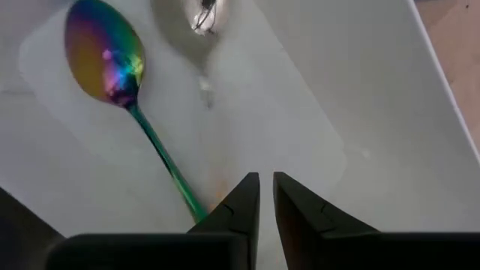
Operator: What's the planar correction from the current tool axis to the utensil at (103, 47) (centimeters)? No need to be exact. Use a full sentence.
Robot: Aligning the claw with the utensil at (103, 47) in the gripper's frame takes 7 cm to the left and 6 cm up.
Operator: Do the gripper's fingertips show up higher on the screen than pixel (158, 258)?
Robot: Yes.
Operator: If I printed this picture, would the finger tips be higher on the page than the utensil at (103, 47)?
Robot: No.
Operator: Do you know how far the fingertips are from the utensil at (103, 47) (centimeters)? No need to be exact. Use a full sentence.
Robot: The Euclidean distance from the gripper fingertips to the utensil at (103, 47) is 9 cm.
